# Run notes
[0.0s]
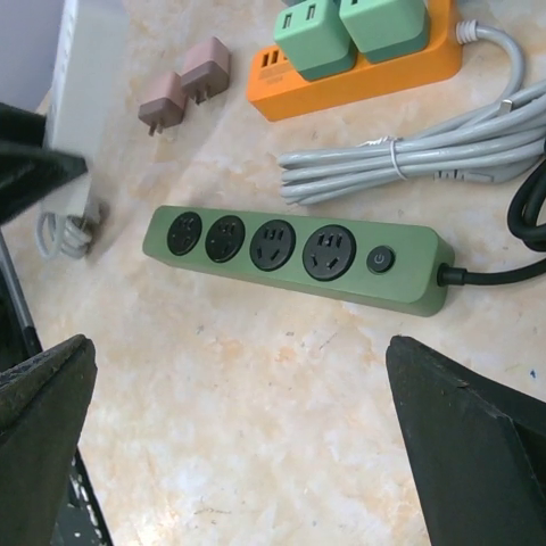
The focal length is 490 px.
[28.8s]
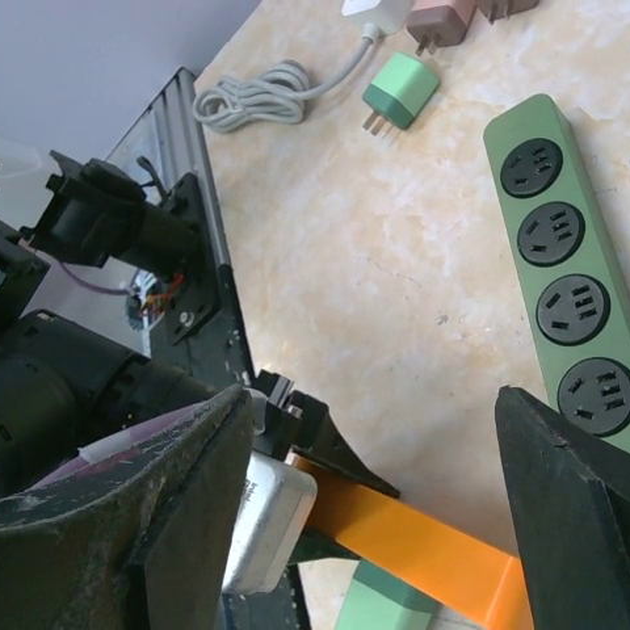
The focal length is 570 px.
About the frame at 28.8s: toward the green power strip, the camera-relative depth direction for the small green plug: closer
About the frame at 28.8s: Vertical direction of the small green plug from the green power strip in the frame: up
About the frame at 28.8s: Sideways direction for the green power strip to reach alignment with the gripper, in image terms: left.
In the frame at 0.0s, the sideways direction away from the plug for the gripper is left.
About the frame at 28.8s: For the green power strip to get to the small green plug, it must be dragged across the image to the left.
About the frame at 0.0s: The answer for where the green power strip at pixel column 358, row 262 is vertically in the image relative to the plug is down.
